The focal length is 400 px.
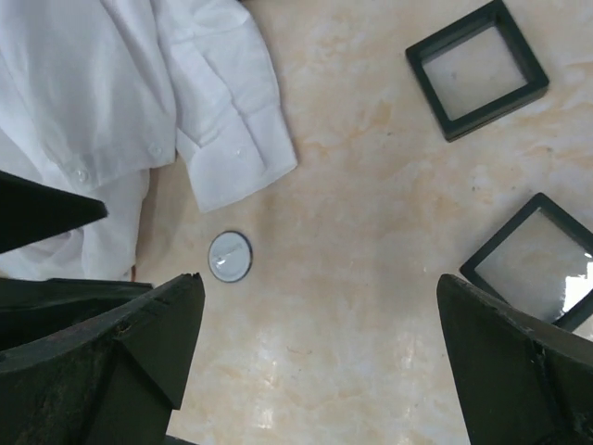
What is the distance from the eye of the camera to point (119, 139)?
329mm

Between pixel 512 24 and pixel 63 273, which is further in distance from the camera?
pixel 63 273

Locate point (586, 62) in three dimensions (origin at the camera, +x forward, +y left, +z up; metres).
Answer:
(0.242, -0.186, 0.103)

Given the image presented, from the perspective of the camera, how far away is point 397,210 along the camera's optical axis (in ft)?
0.942

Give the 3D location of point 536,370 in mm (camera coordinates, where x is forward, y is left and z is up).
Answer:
(75, -48, -29)

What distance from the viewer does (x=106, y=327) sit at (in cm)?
9.4

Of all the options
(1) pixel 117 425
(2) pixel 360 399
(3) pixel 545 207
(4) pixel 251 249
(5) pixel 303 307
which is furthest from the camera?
(4) pixel 251 249

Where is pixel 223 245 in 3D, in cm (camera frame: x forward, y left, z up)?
(34.8, 6.1, -1.9)

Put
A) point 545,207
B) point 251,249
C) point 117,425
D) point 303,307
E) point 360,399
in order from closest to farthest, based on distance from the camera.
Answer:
point 117,425
point 545,207
point 360,399
point 303,307
point 251,249

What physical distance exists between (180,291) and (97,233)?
9.82 inches

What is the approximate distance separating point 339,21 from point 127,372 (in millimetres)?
308

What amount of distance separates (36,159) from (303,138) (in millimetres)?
284

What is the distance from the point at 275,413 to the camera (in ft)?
1.036

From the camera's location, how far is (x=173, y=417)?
359 millimetres

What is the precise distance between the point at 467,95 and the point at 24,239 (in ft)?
1.017

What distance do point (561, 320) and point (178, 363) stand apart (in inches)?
8.68

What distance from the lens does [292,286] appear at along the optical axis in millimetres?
319

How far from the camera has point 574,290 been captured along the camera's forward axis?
0.234 metres

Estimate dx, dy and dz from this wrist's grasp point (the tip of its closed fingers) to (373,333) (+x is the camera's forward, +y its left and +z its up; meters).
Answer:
(0.139, -0.049, -0.059)

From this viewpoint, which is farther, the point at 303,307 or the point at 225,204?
the point at 225,204

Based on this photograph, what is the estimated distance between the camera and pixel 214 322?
348 mm

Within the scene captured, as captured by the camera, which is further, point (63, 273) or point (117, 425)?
point (63, 273)

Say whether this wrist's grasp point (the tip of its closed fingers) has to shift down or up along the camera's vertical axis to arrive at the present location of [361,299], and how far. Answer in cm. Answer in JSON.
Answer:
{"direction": "down", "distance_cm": 3.6}

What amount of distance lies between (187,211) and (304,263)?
0.125 metres

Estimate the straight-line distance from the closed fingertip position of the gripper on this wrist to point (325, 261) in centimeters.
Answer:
16.1

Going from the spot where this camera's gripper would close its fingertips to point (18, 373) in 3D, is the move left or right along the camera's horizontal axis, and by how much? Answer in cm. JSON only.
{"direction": "left", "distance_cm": 5.0}

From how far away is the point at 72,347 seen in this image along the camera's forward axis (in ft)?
0.271
